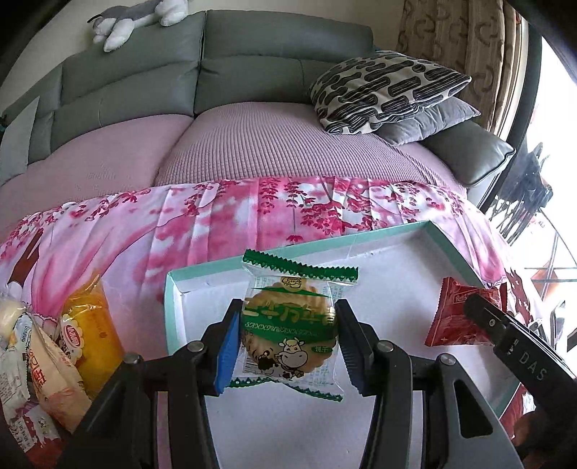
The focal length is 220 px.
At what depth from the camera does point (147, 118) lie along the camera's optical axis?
0.567 metres

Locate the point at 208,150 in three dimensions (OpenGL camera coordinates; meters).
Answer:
(-0.147, 0.182, -0.366)

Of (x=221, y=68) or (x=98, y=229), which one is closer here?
(x=98, y=229)

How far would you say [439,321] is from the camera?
151 millimetres

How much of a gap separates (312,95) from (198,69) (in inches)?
20.16

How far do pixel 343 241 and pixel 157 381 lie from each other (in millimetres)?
183

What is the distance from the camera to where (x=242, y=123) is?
46.8cm

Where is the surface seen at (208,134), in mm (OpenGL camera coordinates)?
(-178, 256, -427)

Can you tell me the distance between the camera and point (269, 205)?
26.0cm

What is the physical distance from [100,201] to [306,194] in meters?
0.312

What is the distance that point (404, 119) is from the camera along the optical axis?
1.420 ft

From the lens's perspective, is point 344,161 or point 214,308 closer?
point 214,308

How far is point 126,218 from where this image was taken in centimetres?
22.5

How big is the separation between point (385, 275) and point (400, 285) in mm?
19

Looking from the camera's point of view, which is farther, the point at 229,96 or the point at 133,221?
the point at 229,96

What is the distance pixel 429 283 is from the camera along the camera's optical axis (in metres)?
0.206

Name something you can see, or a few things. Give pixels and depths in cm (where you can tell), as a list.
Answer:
- plush dog (141, 18)
- clear green-trimmed biscuit pack (290, 324)
- shallow tray (173, 288): 15.3 cm
- patterned pillow (390, 90): 37.2 cm
- orange pack (90, 331)
- grey sofa (252, 119): 48.3 cm

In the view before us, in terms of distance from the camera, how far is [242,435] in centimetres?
10.6
